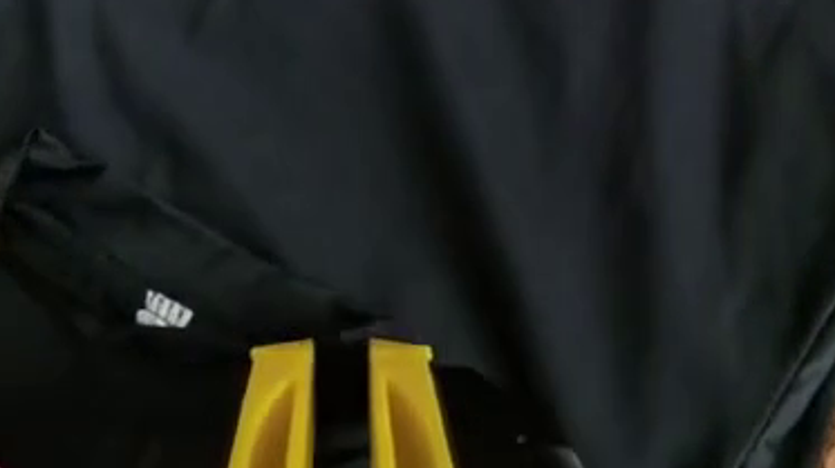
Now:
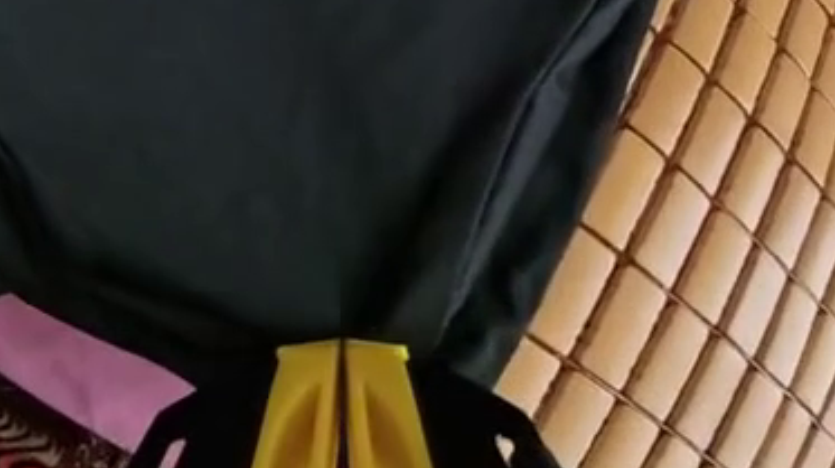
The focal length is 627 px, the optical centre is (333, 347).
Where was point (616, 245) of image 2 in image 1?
out of view
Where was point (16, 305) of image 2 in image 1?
out of view
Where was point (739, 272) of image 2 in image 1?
out of view
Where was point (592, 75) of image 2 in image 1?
[784, 438]
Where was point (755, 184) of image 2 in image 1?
out of view
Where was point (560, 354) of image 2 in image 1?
out of view
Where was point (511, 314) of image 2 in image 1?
out of view
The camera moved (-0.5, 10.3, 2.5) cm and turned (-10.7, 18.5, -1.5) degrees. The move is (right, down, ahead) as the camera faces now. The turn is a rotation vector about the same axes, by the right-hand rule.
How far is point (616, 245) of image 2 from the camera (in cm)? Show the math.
Same point in image 1: out of view, so can't triangulate
Estimated depth ≈ 24.5 cm
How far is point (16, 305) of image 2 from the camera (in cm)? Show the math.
Same point in image 1: out of view, so can't triangulate
Estimated depth ≈ 24.4 cm
